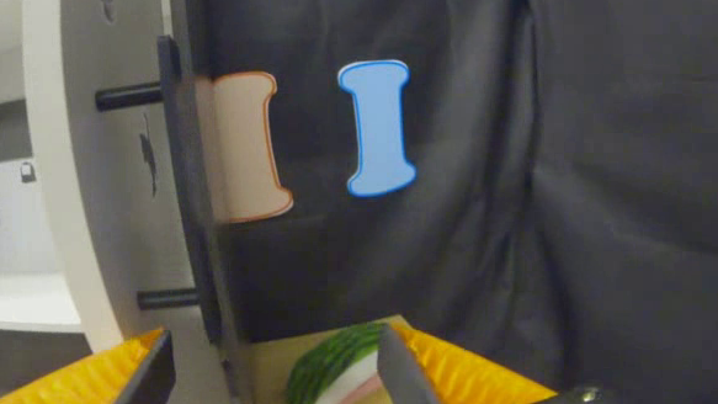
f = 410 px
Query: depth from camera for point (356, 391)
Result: 57.4 centimeters
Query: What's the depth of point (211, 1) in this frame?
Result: 61.5 centimeters
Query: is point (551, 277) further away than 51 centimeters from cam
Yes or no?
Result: yes
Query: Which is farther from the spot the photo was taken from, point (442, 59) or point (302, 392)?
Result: point (442, 59)
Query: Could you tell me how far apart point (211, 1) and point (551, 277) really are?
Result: 101.7 centimeters
